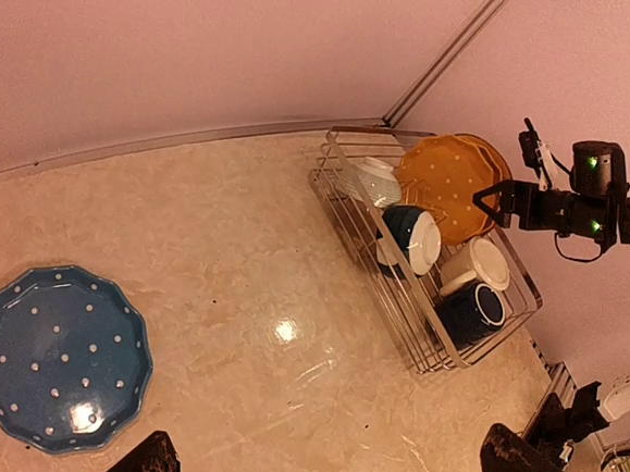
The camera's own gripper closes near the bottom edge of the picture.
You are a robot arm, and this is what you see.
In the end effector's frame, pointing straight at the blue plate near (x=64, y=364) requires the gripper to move down.
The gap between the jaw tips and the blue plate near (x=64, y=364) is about 0.349 m.
